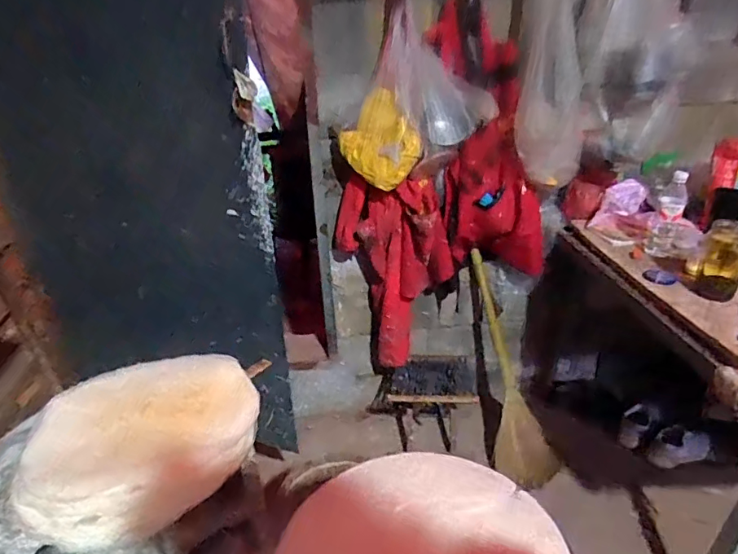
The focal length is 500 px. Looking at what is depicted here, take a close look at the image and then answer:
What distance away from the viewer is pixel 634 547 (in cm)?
152.8

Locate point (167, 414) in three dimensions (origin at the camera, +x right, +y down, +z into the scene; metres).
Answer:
(-0.361, 0.246, 0.899)

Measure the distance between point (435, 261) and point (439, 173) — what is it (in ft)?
1.05

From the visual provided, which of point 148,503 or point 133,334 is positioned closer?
point 148,503

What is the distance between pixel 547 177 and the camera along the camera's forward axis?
1.58m

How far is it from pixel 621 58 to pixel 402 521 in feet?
3.94

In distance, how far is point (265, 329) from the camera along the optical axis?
1.42 meters

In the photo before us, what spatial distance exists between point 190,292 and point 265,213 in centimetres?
51.7

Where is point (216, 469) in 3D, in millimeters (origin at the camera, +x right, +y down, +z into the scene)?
(-244, 308, 803)

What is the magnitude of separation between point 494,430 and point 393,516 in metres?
1.21

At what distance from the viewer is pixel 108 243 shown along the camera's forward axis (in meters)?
1.59

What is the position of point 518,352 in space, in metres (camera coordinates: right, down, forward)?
(0.612, 0.308, 2.057)

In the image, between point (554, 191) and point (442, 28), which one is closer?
point (442, 28)

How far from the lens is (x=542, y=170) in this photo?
5.120ft

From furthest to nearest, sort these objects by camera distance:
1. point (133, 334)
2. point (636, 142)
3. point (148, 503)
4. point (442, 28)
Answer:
1. point (133, 334)
2. point (636, 142)
3. point (442, 28)
4. point (148, 503)

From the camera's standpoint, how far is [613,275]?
1.37 meters

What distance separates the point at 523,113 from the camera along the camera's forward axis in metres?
1.38

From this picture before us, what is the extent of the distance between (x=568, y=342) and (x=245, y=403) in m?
1.52

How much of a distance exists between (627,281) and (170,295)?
53.63 inches

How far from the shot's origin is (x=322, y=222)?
1737 millimetres

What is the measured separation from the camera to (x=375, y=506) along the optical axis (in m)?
0.72

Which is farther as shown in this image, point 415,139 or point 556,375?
point 556,375

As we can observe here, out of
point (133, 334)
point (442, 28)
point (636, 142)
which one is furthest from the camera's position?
point (133, 334)
